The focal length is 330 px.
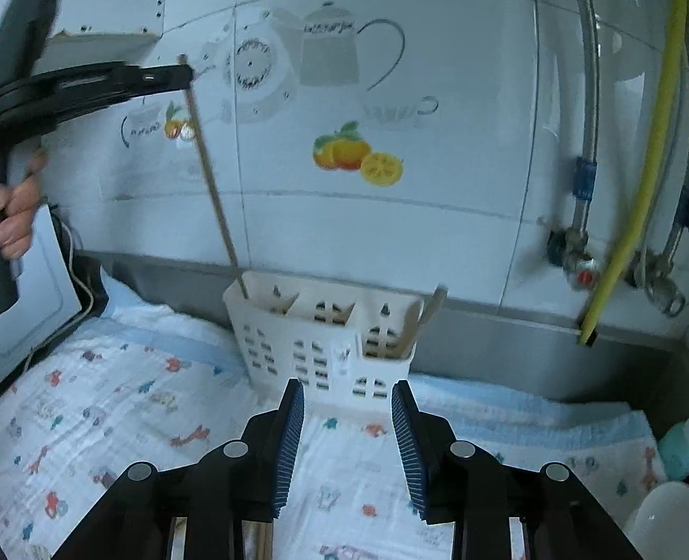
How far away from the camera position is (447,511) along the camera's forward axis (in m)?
0.061

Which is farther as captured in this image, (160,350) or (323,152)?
(160,350)

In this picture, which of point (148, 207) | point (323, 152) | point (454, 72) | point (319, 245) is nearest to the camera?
point (454, 72)

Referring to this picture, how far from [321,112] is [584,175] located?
0.891 ft

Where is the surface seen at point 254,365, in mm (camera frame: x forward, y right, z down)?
(356, -104, 97)

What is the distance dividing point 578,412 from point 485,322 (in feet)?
0.642

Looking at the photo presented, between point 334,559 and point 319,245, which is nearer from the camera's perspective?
point 334,559

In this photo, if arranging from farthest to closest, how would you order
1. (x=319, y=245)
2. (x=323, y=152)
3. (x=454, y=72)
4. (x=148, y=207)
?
(x=148, y=207) > (x=319, y=245) > (x=323, y=152) > (x=454, y=72)

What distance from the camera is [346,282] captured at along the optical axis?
0.404m

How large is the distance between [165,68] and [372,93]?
20.2 cm

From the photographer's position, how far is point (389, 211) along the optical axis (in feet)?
1.141

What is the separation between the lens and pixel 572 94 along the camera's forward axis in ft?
0.739

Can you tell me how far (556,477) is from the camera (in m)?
0.056

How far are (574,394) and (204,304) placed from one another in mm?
561

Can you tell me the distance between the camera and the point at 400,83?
0.280m

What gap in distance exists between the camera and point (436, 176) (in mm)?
315

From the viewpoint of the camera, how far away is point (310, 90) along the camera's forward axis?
30.6cm

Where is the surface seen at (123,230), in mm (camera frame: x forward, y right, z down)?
(485, -396, -99)

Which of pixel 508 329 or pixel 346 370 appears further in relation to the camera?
pixel 508 329

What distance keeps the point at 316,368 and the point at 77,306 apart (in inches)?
22.60

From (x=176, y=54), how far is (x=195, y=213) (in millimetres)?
237

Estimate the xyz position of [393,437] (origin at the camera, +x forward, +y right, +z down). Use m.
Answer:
(0.326, 0.054, 0.173)

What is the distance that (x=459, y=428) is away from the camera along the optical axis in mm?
331
